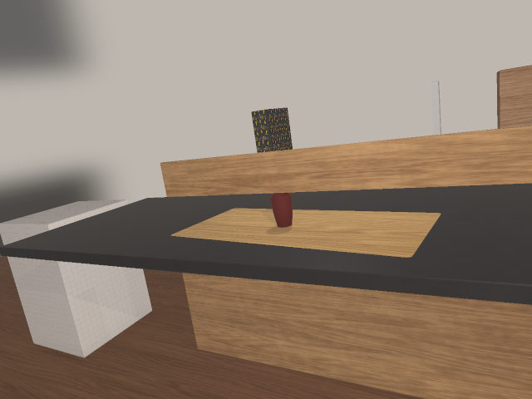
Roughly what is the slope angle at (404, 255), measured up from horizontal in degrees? 0
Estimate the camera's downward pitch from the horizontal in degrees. 12
